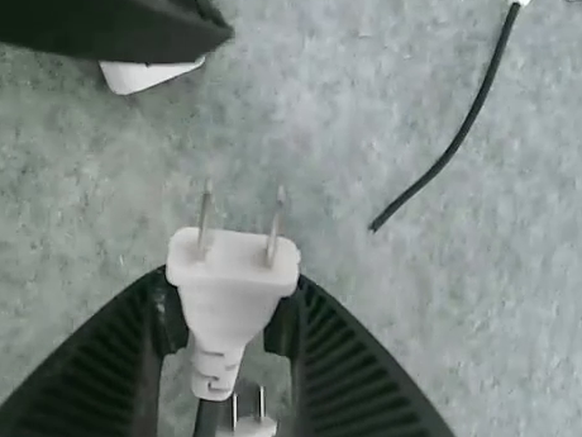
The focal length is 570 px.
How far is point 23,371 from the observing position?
18.9 centimetres

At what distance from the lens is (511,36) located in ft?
0.947

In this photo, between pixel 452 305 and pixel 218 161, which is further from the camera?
pixel 452 305

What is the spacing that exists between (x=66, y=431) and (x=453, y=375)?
266mm

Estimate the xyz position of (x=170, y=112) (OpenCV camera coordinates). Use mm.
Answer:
(-43, -38, 202)

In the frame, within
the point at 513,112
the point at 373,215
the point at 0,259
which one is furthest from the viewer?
the point at 513,112

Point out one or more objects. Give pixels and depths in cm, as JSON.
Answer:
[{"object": "socket", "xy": [156, 76], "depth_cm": 17.9}, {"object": "plug", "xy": [232, 262], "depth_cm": 10.7}]

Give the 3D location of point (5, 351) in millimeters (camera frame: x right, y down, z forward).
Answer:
(-93, 43, 186)

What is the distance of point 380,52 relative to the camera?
0.811 ft

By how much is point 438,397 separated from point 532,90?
0.552ft

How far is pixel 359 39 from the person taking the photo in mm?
240

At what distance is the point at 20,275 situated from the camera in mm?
185

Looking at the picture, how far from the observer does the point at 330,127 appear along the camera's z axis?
0.240 m

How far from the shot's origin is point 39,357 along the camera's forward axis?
192 millimetres

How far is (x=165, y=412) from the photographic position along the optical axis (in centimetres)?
22.3

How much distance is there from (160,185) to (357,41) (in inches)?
4.10

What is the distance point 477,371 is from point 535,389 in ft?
0.192

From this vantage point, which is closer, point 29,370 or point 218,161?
point 29,370
